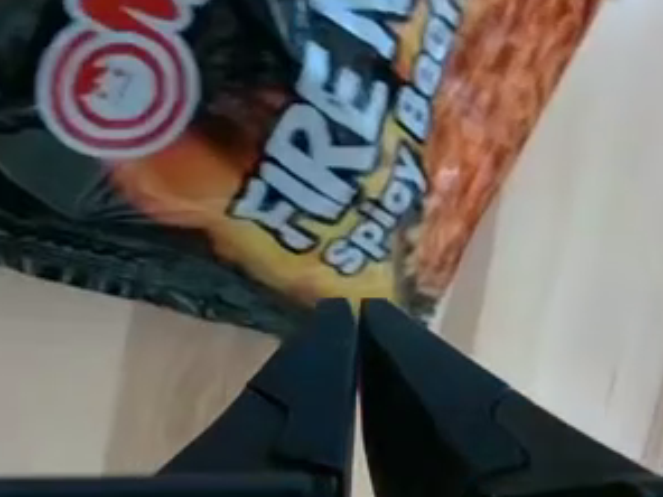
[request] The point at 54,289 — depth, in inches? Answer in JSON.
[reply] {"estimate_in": 5.4}
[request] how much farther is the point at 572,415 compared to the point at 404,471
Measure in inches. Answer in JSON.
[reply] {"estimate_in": 6.6}
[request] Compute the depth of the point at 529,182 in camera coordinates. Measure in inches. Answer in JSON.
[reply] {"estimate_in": 8.2}
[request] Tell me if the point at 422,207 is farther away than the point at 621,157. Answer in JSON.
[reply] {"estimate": false}
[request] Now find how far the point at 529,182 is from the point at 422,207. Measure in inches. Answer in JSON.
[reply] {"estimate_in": 3.6}
